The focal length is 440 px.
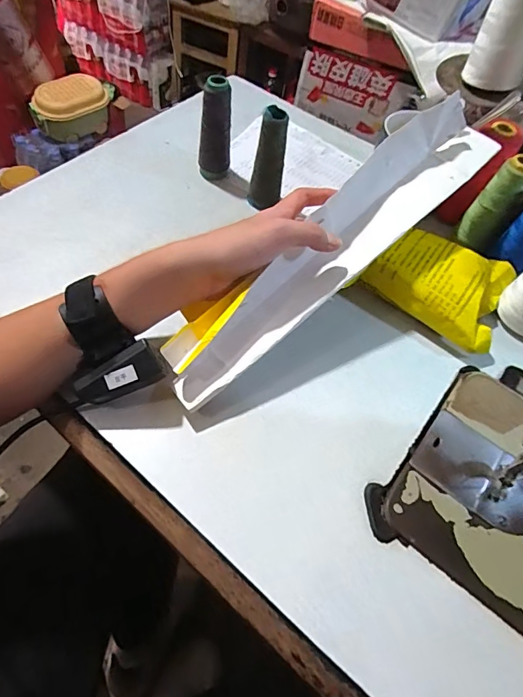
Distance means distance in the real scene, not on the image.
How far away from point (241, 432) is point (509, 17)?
0.545 m

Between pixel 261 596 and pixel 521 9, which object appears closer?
pixel 261 596

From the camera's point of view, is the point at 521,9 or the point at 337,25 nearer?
the point at 521,9

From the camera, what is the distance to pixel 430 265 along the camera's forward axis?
1.402 feet

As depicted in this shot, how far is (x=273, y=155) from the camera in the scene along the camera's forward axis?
46.9 centimetres

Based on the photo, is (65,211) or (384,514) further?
(65,211)

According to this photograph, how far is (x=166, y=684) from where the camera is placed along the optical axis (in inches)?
31.58

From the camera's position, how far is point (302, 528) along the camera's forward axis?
0.335 metres

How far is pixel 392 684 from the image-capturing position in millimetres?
291

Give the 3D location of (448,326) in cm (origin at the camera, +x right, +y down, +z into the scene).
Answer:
(17.1, -2.1, 42.2)

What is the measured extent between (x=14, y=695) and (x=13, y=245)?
43.6 centimetres

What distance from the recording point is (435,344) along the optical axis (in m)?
0.438

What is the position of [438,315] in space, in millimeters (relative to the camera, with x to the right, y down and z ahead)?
(162, -32, 421)

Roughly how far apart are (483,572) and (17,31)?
6.032 feet

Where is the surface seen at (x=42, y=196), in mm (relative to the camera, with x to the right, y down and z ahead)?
(-257, -179, 492)

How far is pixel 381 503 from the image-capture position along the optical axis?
34.8 centimetres

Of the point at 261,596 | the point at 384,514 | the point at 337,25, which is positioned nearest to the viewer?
the point at 261,596

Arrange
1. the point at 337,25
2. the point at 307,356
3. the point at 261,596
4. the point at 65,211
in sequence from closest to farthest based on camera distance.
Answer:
the point at 261,596
the point at 307,356
the point at 65,211
the point at 337,25

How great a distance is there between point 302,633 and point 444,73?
65.2 centimetres

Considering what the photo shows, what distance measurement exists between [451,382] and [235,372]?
20.1 cm

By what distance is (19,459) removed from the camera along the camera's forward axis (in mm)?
1049

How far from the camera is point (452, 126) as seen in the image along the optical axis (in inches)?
16.25

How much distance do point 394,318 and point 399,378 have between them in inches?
2.84
